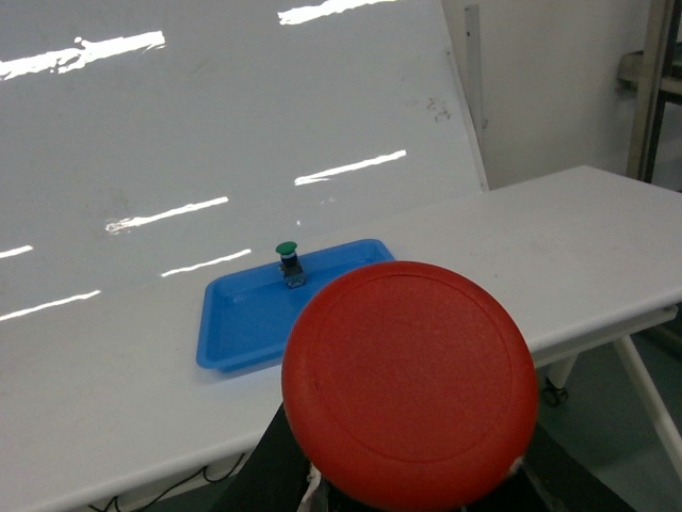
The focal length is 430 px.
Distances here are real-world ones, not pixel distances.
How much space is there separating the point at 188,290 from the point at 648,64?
1332 mm

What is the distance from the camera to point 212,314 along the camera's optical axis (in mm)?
675

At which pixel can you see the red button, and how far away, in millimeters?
(410, 385), 63 millimeters

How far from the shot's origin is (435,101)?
38.35 inches

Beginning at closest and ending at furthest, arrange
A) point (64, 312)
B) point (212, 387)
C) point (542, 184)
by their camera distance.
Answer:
point (212, 387)
point (64, 312)
point (542, 184)

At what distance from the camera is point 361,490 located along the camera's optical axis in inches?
2.40

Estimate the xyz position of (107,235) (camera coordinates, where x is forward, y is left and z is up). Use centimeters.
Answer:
(87.7, 48.9, 5.9)

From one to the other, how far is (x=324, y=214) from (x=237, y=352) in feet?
1.373

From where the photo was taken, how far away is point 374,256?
773 millimetres

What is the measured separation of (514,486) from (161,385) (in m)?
0.606

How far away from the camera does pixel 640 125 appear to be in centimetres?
124.7

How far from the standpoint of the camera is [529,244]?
0.751 m

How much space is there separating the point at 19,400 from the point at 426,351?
0.756 m

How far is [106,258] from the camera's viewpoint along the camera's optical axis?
878mm

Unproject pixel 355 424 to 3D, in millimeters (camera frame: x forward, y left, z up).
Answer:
(62, -1, -23)

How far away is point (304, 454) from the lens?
0.215 ft

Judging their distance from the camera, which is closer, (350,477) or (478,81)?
(350,477)

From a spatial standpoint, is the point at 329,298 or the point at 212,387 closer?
the point at 329,298
